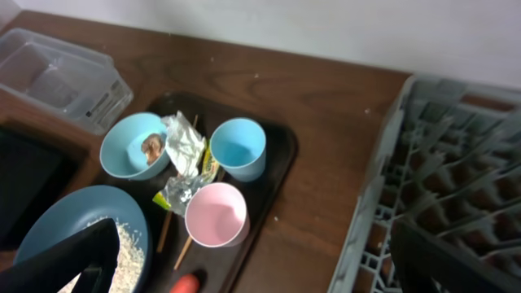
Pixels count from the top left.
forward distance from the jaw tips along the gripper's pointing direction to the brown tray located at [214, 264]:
0.196 m
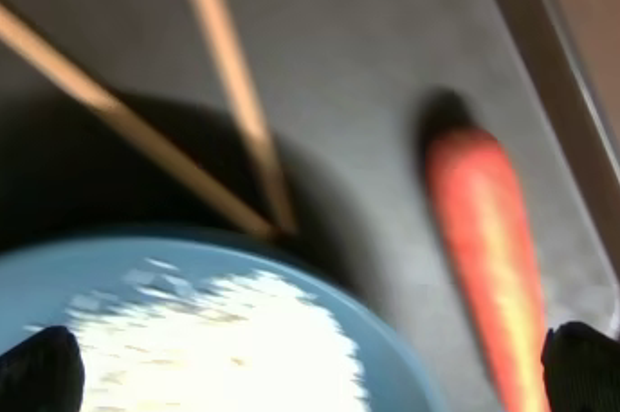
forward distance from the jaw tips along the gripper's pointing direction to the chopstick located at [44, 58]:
0.109 m
